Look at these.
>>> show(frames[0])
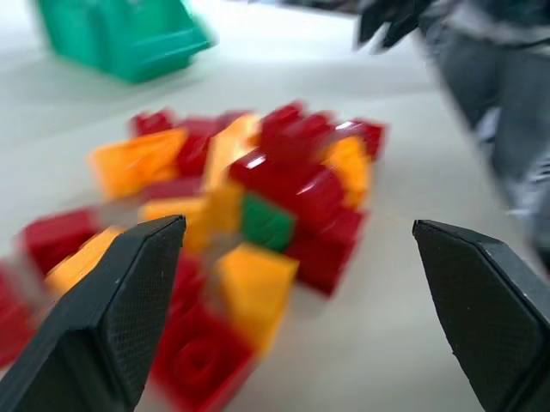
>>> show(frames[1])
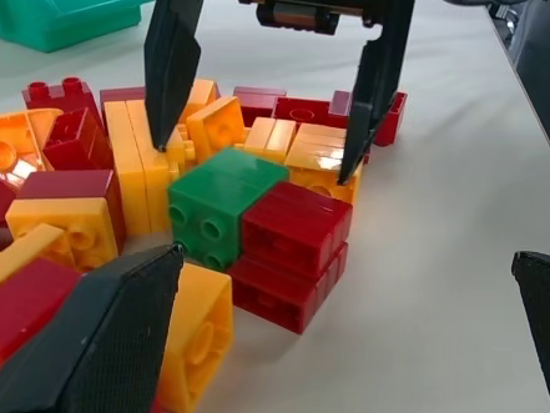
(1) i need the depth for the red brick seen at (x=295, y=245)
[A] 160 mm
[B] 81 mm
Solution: A
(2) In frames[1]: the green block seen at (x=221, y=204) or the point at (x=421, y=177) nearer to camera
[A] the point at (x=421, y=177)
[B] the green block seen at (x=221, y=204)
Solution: B
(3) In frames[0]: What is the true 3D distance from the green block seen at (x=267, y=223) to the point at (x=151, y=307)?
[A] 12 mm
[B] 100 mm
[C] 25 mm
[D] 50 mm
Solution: B
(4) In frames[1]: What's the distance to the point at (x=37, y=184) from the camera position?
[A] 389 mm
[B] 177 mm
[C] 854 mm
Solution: B
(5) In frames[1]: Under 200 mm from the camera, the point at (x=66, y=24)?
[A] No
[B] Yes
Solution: A
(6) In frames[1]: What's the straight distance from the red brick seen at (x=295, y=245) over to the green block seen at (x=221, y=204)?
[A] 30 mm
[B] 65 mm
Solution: A
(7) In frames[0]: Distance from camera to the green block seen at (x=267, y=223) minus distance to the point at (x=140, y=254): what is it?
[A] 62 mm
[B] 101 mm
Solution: B
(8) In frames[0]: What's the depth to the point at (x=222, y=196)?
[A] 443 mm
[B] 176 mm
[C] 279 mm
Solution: B
